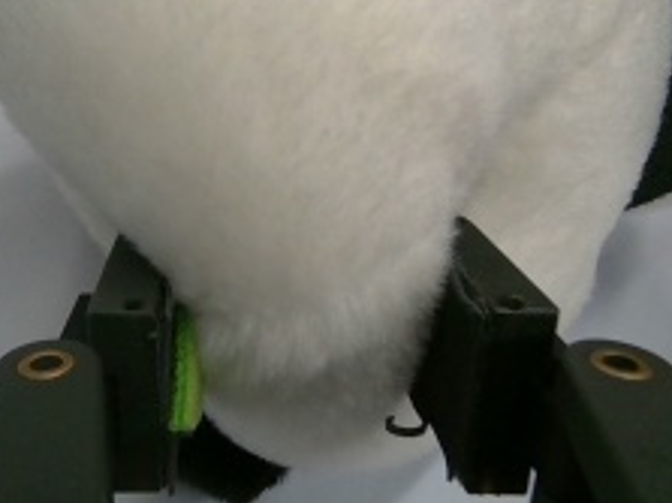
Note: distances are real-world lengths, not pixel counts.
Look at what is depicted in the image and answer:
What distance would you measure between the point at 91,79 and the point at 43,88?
0.01 metres

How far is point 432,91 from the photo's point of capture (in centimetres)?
9.1

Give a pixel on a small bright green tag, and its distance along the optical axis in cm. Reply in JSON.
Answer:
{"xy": [185, 371], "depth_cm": 8.4}

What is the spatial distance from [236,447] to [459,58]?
0.311 ft

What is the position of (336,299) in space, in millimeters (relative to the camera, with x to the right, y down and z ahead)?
(0, 6, 83)

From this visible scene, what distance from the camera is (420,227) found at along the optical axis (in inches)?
3.27

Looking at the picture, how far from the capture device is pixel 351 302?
3.30 inches

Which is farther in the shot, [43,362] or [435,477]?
[435,477]

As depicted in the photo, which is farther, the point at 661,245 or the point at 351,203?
the point at 661,245

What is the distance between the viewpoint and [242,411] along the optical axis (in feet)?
0.30

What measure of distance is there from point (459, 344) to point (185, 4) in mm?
53

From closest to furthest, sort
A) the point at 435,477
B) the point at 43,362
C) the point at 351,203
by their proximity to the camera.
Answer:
1. the point at 43,362
2. the point at 351,203
3. the point at 435,477

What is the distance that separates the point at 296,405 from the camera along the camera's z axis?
9.2 cm

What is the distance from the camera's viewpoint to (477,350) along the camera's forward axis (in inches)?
3.09

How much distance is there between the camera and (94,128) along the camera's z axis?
2.81 inches

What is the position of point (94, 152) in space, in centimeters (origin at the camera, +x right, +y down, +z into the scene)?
(-2.8, -1.2, 7.3)

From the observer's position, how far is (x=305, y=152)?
87 mm

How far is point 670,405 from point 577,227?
4.4 cm
